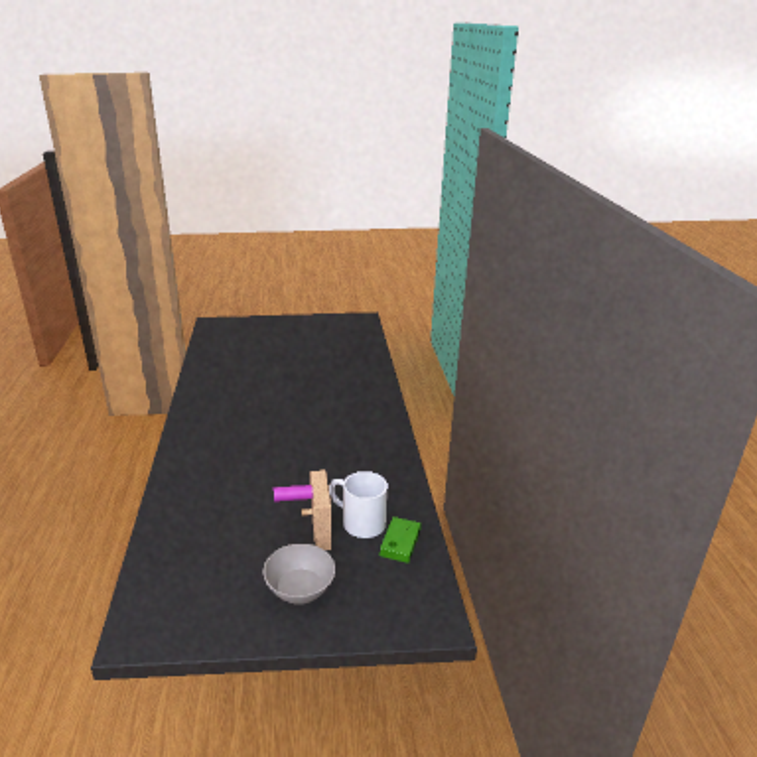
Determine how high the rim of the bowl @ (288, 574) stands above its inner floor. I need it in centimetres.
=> 3.6
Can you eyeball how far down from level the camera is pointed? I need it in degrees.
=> 29
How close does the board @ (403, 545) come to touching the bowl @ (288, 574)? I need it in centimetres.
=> 9.7
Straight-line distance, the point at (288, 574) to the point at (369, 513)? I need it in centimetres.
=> 17.0
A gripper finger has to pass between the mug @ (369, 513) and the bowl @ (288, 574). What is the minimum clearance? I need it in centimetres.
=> 9.4
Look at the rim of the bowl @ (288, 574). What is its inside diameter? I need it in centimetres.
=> 10.8
